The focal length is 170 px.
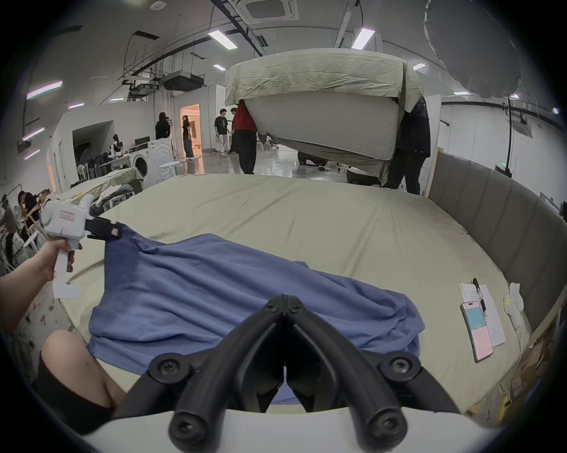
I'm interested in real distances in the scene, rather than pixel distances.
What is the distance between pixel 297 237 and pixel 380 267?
237 millimetres

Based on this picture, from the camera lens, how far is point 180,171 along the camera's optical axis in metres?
2.206

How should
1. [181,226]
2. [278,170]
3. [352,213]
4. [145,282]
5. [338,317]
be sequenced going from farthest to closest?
1. [278,170]
2. [352,213]
3. [181,226]
4. [145,282]
5. [338,317]

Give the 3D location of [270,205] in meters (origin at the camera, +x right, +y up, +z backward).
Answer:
(-0.049, 0.083, -0.650)

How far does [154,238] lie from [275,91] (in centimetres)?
175.7

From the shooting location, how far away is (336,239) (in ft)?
1.519

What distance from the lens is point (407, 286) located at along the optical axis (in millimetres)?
304

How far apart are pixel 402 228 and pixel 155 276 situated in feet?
2.515

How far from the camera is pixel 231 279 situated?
0.979 feet

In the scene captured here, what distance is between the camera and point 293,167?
3.759 meters

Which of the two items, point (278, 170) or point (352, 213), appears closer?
point (352, 213)

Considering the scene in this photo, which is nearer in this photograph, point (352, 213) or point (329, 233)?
point (329, 233)

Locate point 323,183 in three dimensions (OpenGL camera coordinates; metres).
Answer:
(0.239, 0.257, -0.962)

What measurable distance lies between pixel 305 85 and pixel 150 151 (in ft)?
7.841

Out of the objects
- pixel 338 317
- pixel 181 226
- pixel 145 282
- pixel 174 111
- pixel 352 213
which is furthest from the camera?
pixel 174 111

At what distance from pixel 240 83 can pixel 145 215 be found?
1.883 m

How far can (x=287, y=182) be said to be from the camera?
951mm

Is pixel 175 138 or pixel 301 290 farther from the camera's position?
pixel 175 138

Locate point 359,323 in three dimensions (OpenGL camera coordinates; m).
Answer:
(0.121, -0.155, -0.222)

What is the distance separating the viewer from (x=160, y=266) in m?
0.309

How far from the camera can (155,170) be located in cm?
211.4

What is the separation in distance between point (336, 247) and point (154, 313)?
0.446 meters

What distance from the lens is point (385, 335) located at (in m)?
0.194
